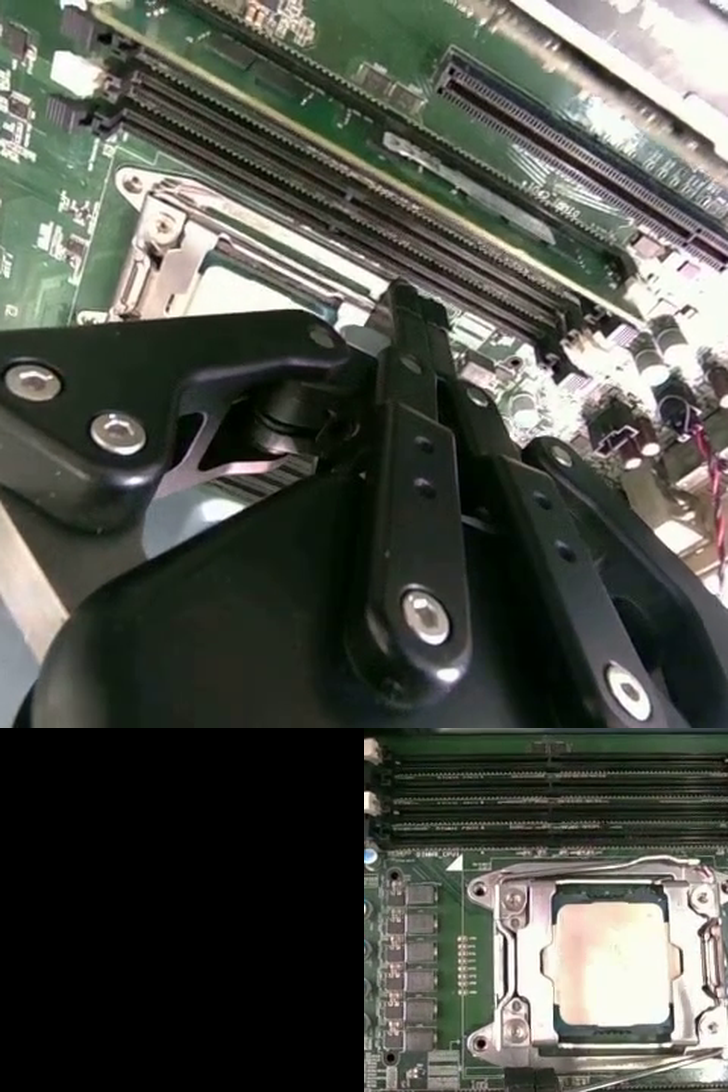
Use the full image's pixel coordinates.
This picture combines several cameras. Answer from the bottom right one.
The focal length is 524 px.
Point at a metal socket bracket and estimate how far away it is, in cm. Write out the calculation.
Pixel: (515, 962)
Edges: (599, 862), (611, 1071)
Size in the image = sqrt((611 - 599)^2 + (1071 - 862)^2) = 209 px
Physical size ≈ 7.6 cm
Depth = focal length * physical size / size in the image = 524 * 7.6 / 209 = 19.1 cm
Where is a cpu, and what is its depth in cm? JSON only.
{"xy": [612, 962], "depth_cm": 18.4}
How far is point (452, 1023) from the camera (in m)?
0.187
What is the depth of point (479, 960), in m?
0.191
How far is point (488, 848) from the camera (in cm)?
19.9
